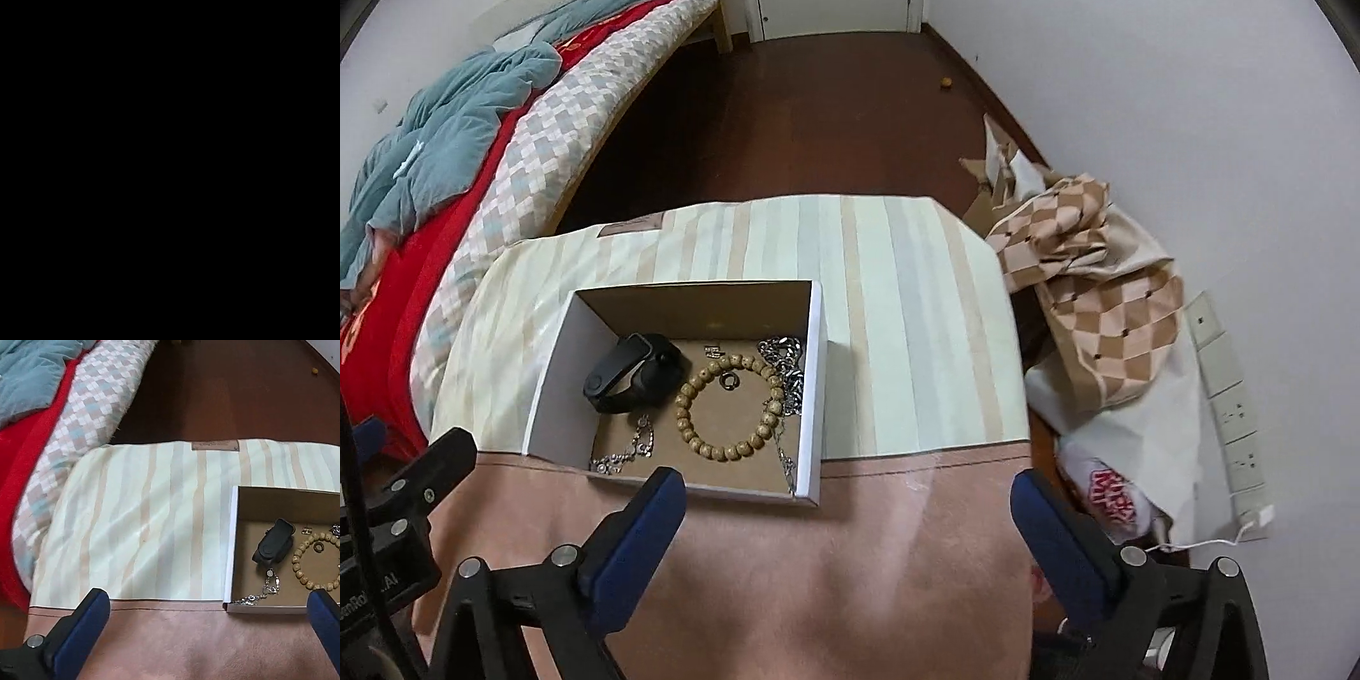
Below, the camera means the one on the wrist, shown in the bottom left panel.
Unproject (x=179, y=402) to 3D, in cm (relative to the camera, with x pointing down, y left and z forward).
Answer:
(-58.7, -3.8, 121.9)

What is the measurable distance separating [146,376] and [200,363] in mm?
385

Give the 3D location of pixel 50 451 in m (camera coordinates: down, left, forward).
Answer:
(-0.112, 0.233, 0.416)

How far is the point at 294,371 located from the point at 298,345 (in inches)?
24.98

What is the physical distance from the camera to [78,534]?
33.1 cm

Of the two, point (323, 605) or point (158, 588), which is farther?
point (158, 588)

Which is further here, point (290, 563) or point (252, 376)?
point (252, 376)

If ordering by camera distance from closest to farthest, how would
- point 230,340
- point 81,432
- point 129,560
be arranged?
point 129,560
point 81,432
point 230,340

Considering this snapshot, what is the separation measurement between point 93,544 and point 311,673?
0.315 metres

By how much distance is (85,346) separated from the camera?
64.7 cm

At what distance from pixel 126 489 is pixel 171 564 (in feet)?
0.455

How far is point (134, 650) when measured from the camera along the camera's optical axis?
0.782 feet

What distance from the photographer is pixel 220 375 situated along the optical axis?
131.9 centimetres

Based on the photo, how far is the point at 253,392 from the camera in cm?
117.3

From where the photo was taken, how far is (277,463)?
32.7 centimetres

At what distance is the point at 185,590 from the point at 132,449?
0.836 feet

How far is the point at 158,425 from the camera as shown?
1.135 m

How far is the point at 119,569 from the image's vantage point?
286mm

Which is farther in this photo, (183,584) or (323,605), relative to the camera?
(183,584)

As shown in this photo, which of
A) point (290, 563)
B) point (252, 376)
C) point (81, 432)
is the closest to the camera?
point (290, 563)

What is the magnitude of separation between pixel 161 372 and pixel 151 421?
574 mm

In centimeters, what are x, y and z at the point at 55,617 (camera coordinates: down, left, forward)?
(13.9, 15.9, 27.3)

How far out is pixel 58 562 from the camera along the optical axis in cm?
31.4
